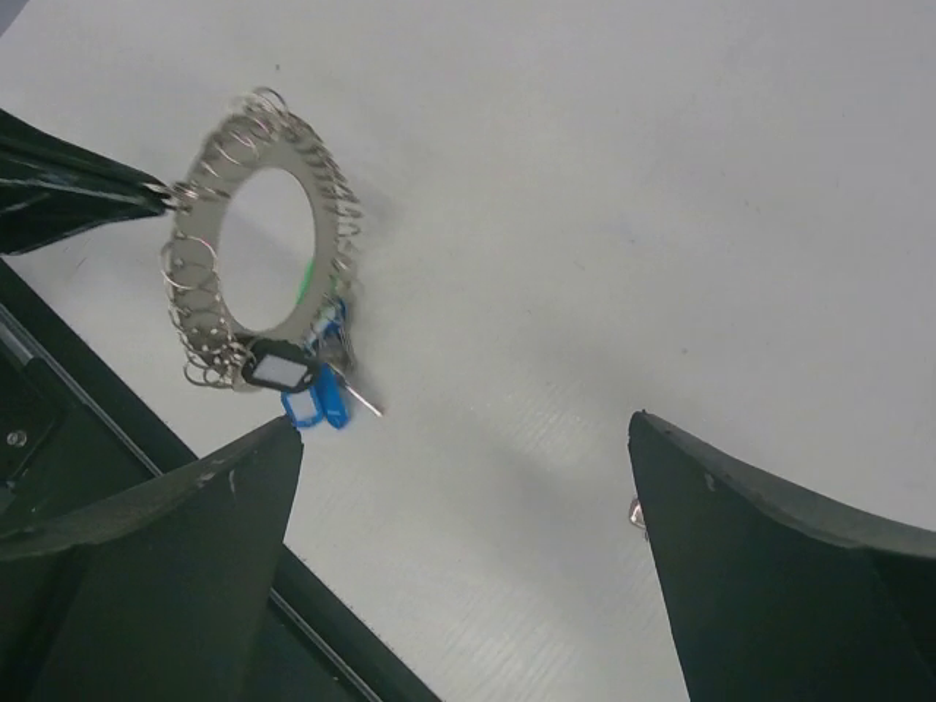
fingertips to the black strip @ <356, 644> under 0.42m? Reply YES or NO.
YES

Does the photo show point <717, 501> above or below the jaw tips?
below

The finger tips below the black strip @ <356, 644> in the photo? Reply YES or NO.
NO

